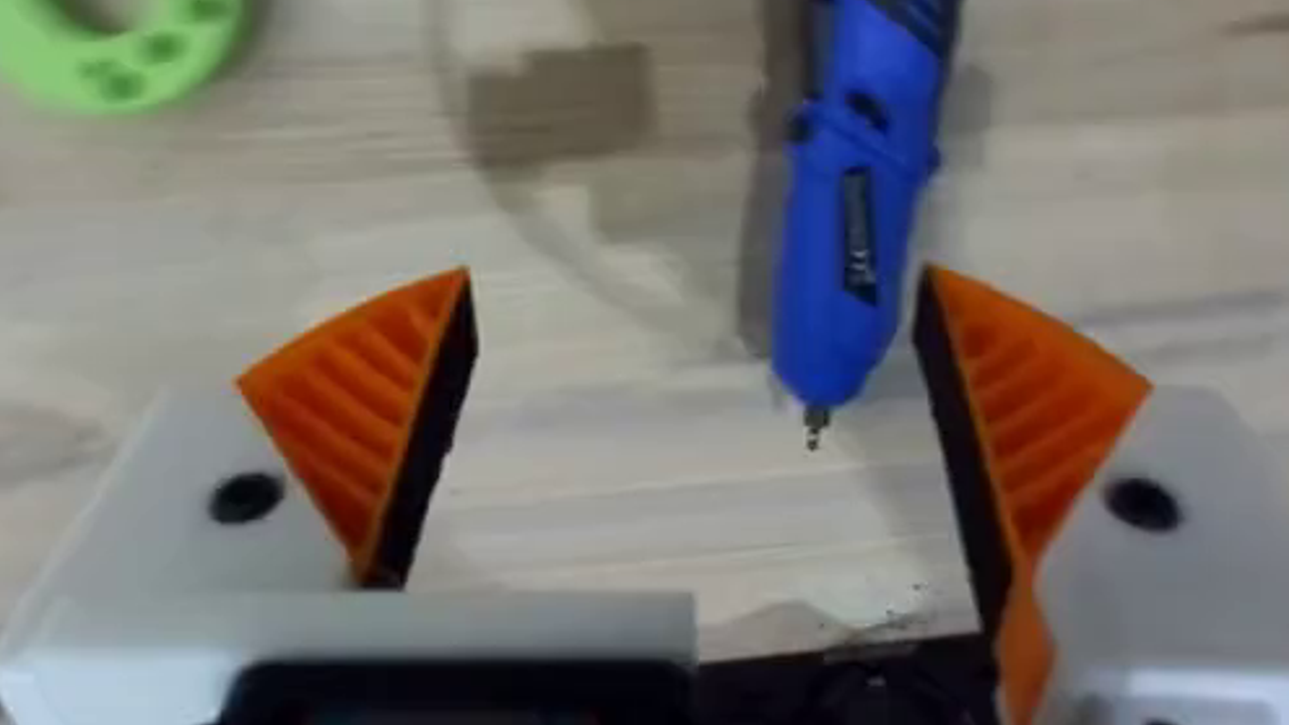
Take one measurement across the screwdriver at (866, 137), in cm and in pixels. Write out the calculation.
True span ≈ 5.0 cm
Edge pixels: (789, 125), (935, 148)
Span in the image = √((935 - 789)² + (148 - 125)²) = 148 px
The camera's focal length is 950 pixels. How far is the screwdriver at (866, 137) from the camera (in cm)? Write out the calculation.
Distance = focal length · true span / span in the image = 950 · 5.0 / 148 = 32.1 cm
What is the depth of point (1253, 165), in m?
0.371
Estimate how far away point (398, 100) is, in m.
0.340
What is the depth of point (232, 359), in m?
0.371
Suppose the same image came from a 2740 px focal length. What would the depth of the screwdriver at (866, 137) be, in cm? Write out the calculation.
Distance = focal length · true span / span in the image = 2740 · 5.0 / 148 = 92.6 cm
